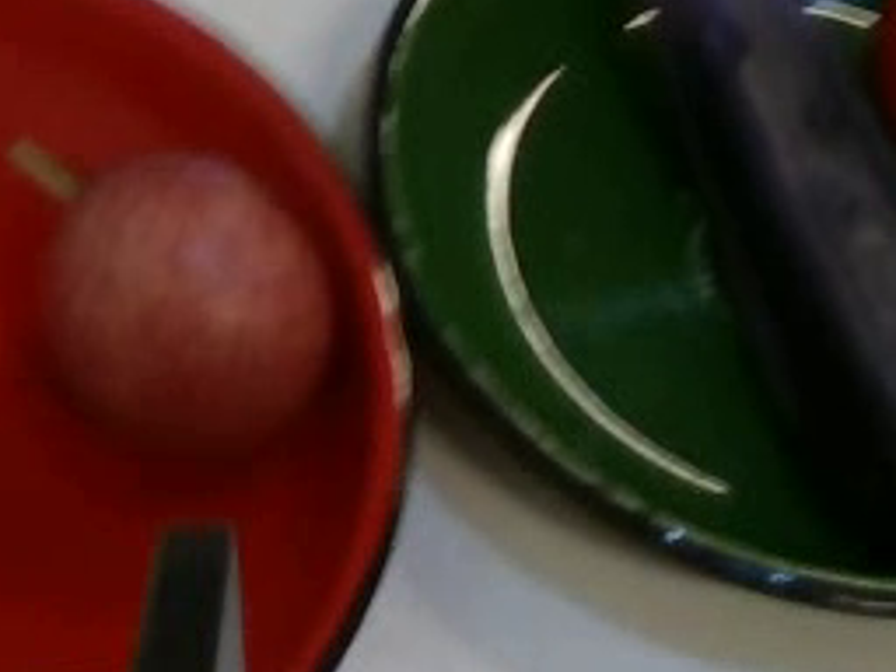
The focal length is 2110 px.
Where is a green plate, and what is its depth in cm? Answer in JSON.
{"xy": [537, 208], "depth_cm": 52.2}
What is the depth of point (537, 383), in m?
0.485
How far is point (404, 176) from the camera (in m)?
0.491
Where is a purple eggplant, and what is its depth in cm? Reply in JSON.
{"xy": [873, 334], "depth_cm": 46.9}
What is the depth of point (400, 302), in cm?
47.1
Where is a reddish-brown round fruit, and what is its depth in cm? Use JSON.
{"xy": [187, 295], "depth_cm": 43.8}
